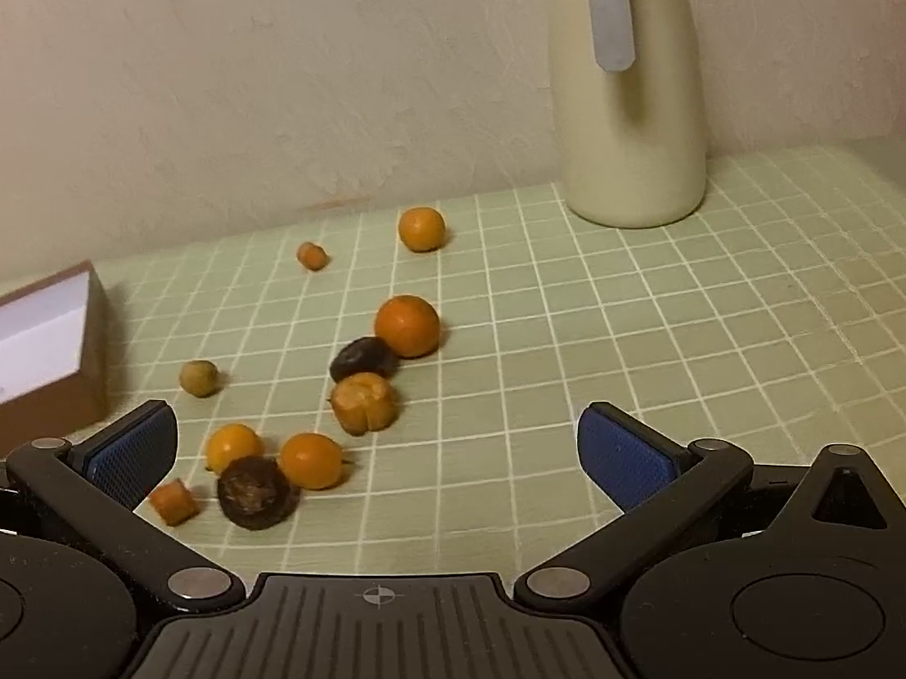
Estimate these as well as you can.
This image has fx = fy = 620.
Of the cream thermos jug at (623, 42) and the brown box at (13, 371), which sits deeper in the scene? Farther: the brown box
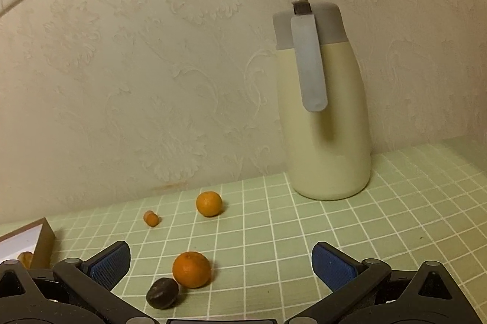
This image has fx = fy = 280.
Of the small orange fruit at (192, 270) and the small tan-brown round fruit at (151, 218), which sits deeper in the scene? Farther: the small tan-brown round fruit
